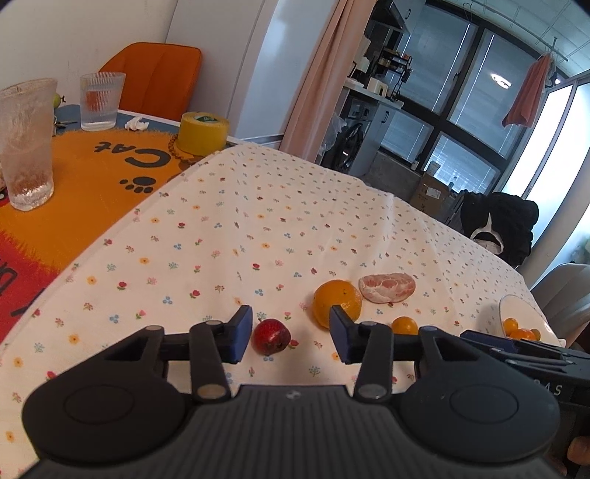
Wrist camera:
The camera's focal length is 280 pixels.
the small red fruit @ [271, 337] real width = 2.6 cm
